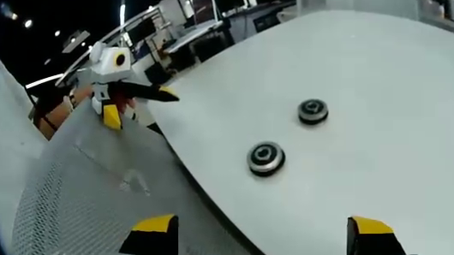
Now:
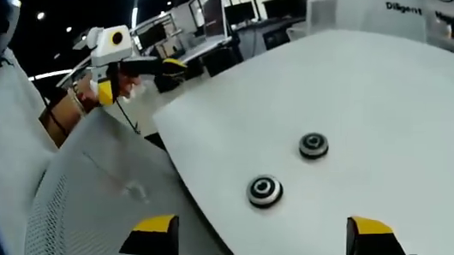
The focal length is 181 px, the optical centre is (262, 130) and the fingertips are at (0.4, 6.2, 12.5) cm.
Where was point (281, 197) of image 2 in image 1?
[283, 163]
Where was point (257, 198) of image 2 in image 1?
[258, 166]
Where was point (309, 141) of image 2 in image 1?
[308, 107]
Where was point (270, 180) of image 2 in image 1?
[271, 147]
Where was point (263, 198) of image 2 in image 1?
[264, 164]
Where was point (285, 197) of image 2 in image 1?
[287, 163]
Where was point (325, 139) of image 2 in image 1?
[325, 104]
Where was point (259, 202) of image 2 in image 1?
[260, 169]
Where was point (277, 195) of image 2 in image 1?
[278, 162]
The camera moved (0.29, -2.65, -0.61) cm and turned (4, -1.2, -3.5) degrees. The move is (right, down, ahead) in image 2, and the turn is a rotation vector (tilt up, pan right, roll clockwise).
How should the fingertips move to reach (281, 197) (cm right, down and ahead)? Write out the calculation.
In image 1: (283, 163)
Lens distortion: too large to triangulate
Depth by eye ≈ 21.3 cm
Right of the camera ≈ 2.4 cm
Down from the camera ≈ 8.3 cm
Offset = (right, down, depth) − fingertips = (2.4, 8.3, 21.3) − (0.4, 6.2, 12.5) = (2.0, 2.1, 8.8) cm
Would the fingertips close on that exact spot? no
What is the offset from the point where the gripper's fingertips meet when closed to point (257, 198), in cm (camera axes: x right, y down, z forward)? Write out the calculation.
In image 1: (258, 166)
Lens distortion: too large to triangulate
Depth by eye ≈ 20.0 cm
Right of the camera ≈ -0.6 cm
Down from the camera ≈ 8.0 cm
Offset = (right, down, depth) − fingertips = (-0.6, 8.0, 20.0) − (0.4, 6.2, 12.5) = (-1.0, 1.8, 7.5) cm
Would the fingertips close on that exact spot? no
